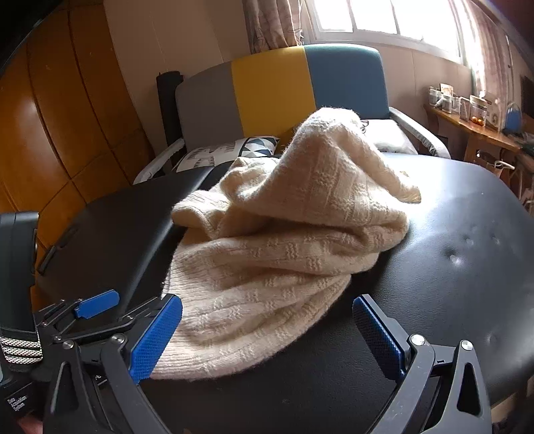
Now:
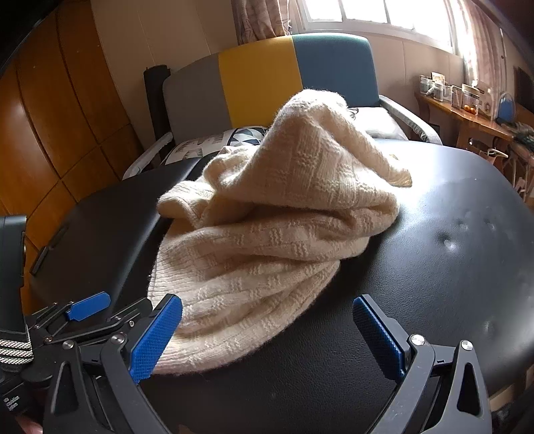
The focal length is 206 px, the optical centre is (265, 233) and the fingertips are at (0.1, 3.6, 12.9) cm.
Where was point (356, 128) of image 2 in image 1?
[371, 147]
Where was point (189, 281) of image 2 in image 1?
[204, 290]
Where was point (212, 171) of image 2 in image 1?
[228, 183]
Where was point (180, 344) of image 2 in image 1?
[195, 350]
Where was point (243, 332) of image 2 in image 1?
[257, 340]
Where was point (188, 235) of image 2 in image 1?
[204, 245]
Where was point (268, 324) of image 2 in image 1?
[281, 334]
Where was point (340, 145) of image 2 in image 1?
[356, 164]
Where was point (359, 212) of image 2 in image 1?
[371, 229]
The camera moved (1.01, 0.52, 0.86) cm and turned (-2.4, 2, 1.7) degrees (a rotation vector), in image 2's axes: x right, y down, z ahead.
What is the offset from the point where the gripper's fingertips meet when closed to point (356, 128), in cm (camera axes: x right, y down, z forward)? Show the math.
In image 1: (371, 147)
Lens distortion: too large to triangulate
Depth by eye ≈ 17.2 cm
Right of the camera ≈ 9.1 cm
Down from the camera ≈ -10.6 cm
From the fingertips = (right, down, depth) - fingertips = (9.1, -10.6, 17.2) - (0.1, 3.6, 12.9) = (9.0, -14.2, 4.3) cm
Between the fingers? no
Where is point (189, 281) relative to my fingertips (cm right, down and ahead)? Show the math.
In image 1: (204, 290)
Lens distortion: too large to triangulate
Depth by eye ≈ 22.4 cm
Right of the camera ≈ -8.9 cm
Down from the camera ≈ 5.6 cm
From the fingertips = (right, down, depth) - fingertips = (-8.9, 5.6, 22.4) - (0.1, 3.6, 12.9) = (-9.0, 2.0, 9.5) cm
Between the fingers? no
